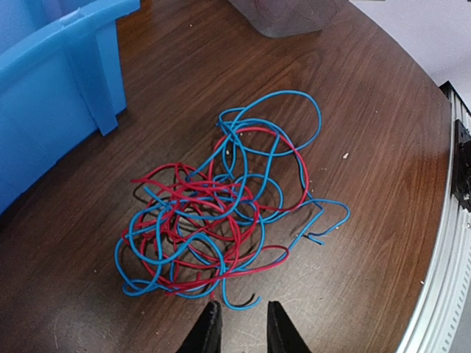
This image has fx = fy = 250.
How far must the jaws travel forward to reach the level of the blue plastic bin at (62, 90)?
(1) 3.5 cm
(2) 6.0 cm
(2) 6.0 cm
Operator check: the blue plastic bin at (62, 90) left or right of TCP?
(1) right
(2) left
(2) left
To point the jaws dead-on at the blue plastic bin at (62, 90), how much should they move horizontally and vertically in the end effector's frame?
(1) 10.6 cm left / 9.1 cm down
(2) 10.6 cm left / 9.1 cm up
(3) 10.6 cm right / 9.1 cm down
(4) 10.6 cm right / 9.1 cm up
(2) 10.6 cm left / 9.1 cm up
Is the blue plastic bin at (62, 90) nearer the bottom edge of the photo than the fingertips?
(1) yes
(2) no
(2) no
